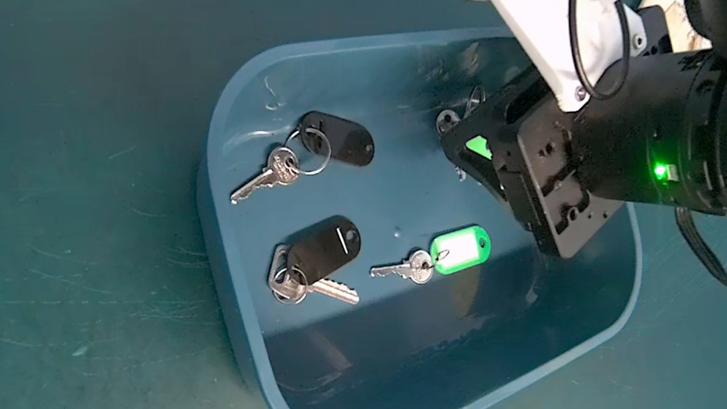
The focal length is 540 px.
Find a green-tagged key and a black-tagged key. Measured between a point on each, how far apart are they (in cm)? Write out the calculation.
Green-tagged key: pixel (461, 249), depth: about 32.8 cm
Black-tagged key: pixel (348, 138), depth: about 30.0 cm
Difference across the image: about 9.1 cm
Depth difference = 32.8 - 30.0 = 2.8 cm
Total distance = sqrt(difference across the image^2 + depth difference^2) = sqrt(9.1^2 + 2.8^2) = 9.5 cm
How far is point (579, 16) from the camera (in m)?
0.21
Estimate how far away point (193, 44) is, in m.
0.27
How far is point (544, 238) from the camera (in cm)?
24.1
